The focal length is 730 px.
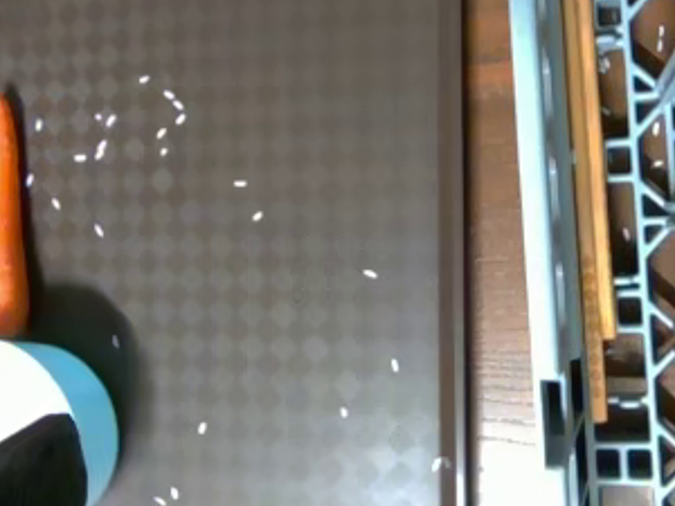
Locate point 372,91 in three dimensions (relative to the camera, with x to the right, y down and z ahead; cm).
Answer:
(1.8, -8.2, 36.4)

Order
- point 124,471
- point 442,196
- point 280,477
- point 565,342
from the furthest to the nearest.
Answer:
point 124,471
point 280,477
point 442,196
point 565,342

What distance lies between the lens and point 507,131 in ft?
1.123

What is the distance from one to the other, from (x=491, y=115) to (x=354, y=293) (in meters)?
0.111

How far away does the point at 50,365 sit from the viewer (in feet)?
1.276

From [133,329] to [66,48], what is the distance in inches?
6.47

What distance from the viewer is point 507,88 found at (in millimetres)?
341

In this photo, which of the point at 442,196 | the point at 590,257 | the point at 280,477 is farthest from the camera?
the point at 280,477

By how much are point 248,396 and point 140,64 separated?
190 mm

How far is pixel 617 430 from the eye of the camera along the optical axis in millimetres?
319

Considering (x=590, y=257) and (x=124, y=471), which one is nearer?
(x=590, y=257)

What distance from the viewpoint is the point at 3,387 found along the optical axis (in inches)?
15.63

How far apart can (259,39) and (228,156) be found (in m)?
0.064

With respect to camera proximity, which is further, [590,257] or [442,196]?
[442,196]

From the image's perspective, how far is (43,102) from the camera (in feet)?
1.422

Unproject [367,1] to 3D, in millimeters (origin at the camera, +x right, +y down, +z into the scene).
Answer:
(16, -127, 363)

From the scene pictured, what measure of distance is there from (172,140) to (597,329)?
242mm

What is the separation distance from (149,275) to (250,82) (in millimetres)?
119

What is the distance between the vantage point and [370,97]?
36.4cm

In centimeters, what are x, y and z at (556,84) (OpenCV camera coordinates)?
(8.7, -6.7, 27.9)

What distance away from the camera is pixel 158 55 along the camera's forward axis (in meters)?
0.406

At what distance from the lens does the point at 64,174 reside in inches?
16.93

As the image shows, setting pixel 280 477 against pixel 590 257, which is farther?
pixel 280 477
